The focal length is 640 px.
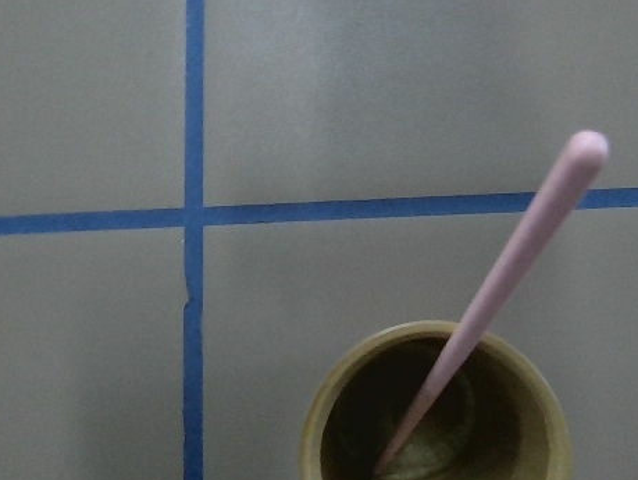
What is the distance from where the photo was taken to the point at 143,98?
35.0 cm

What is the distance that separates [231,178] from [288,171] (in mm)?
30

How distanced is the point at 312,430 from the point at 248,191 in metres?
0.166

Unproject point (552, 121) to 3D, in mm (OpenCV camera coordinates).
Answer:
(124, -63, 335)

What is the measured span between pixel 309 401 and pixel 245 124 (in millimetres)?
149

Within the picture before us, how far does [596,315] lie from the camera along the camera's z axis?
323 mm

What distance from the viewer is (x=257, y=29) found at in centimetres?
35.0

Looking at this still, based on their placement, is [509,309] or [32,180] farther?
[32,180]

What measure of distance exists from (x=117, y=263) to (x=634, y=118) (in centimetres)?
28.2

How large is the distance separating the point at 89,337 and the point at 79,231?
5.6cm

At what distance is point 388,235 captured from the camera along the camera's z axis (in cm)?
33.3

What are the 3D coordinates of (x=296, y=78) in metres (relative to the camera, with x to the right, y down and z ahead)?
(-0.012, -0.087, 0.346)

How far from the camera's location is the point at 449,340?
0.648 ft

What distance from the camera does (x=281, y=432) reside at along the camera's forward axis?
0.326m

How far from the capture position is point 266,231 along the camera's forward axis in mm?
338

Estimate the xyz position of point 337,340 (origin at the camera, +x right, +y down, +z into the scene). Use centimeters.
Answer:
(0.9, 5.1, 32.9)

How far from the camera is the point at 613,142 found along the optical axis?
33.2cm

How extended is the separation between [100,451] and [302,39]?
239mm

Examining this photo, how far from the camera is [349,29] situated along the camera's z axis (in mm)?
347

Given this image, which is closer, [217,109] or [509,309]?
[509,309]
